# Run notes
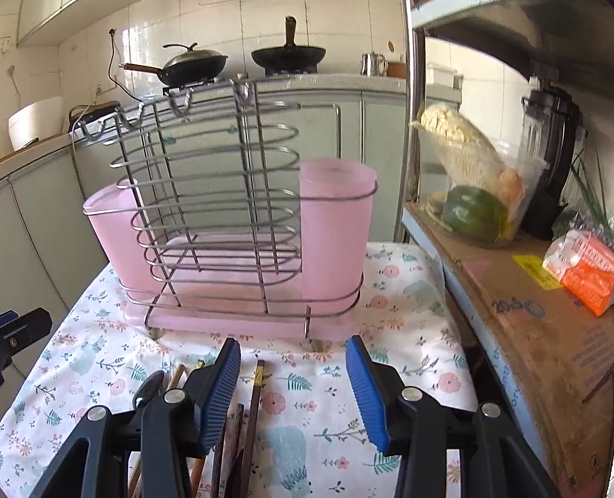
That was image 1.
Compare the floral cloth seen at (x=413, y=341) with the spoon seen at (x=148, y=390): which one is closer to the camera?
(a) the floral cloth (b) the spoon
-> b
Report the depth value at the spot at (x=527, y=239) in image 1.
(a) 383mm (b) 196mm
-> a
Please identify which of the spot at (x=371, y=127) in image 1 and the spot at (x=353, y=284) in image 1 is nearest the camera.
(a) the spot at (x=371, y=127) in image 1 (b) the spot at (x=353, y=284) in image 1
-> b
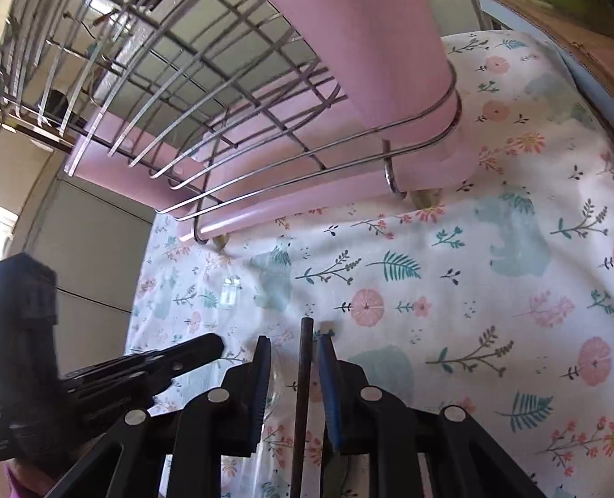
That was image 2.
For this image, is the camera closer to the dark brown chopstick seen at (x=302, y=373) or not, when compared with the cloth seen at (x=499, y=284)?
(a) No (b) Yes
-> a
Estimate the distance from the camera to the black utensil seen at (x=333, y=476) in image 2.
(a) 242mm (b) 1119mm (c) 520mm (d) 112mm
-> d
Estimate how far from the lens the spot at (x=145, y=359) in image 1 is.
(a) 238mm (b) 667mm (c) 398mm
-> a
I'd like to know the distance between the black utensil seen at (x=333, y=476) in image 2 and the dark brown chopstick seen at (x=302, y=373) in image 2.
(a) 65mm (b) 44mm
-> a
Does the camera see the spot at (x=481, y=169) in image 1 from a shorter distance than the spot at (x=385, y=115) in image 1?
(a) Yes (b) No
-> a
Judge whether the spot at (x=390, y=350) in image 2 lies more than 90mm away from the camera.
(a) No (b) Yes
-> b
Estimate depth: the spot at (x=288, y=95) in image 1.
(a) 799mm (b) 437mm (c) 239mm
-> a
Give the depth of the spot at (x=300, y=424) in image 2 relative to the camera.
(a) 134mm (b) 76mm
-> a
